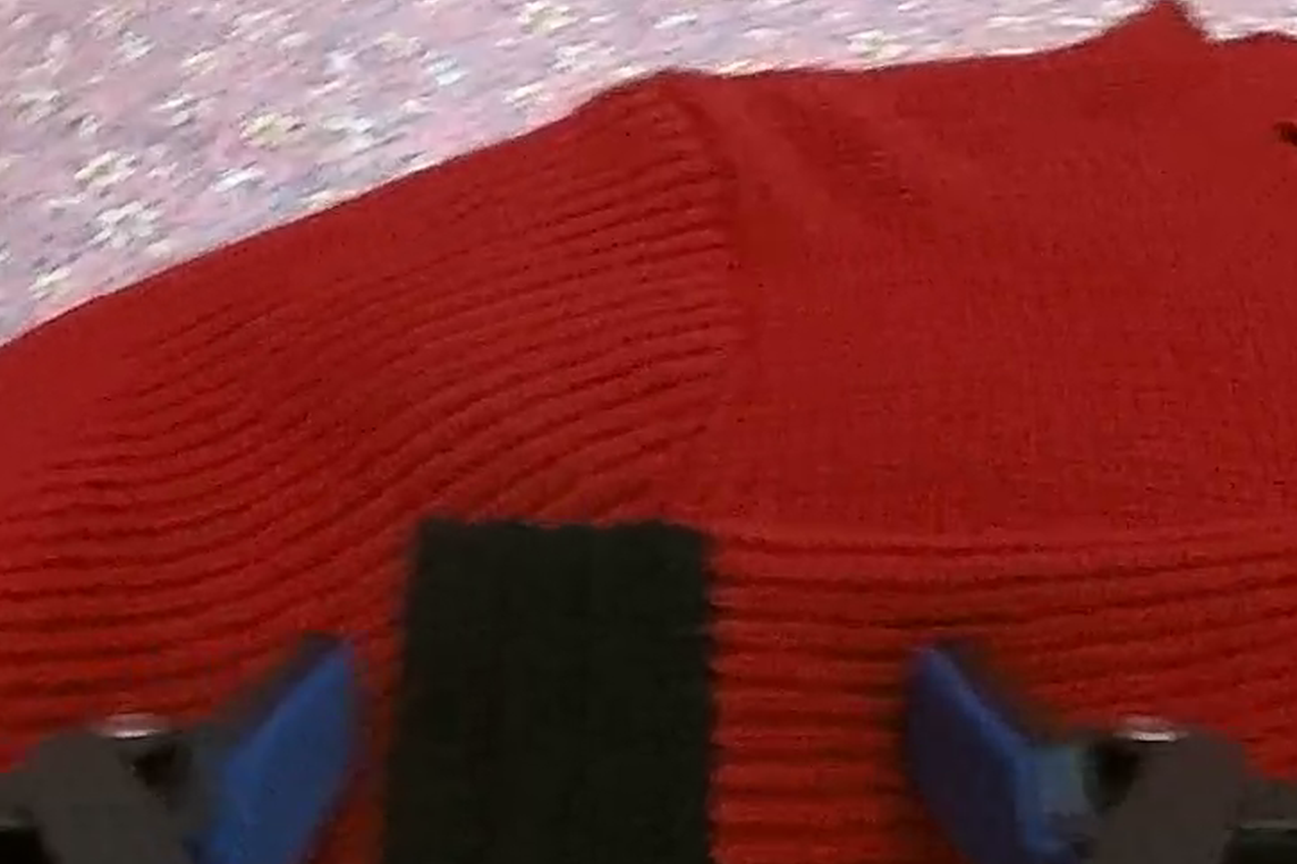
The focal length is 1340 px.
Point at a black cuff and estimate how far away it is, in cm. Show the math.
Location: (553, 768)
Edges: (383, 775), (711, 778)
Size in pixels = √((711 − 383)² + (778 − 775)²) = 328 px
Actual size ≈ 3.6 cm
Distance = focal length × actual size / size in pixels = 1340 × 3.6 / 328 = 14.7 cm
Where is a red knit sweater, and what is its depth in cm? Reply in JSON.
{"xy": [1179, 446], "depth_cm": 18.3}
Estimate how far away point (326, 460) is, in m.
0.17
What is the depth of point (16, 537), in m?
0.15
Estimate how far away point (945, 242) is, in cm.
21.4
